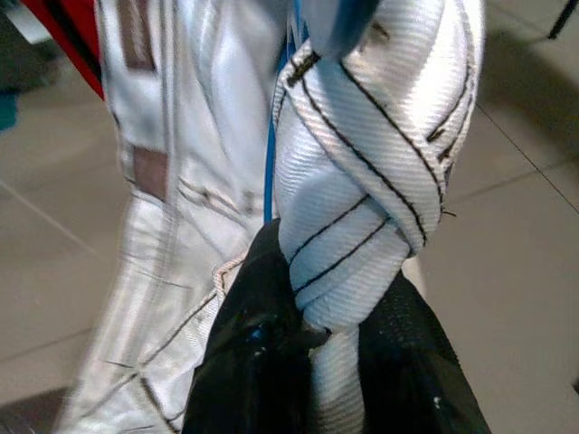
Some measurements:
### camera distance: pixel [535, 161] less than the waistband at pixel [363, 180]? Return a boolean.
false

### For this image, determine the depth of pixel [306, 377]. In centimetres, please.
~6.2cm

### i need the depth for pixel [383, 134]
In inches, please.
~2.2in

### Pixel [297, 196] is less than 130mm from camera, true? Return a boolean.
true

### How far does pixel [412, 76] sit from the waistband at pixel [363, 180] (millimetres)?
~18mm

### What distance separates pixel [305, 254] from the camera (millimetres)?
~62mm

